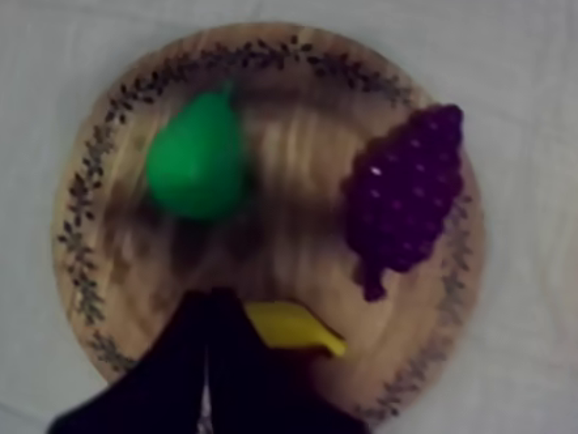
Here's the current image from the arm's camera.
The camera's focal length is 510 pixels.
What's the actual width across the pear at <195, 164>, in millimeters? About 63 mm.
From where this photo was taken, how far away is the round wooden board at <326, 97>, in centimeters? About 34.4 cm.
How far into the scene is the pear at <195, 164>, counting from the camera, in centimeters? About 31.4 cm.
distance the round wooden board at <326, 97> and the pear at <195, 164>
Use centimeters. About 10.5 cm.
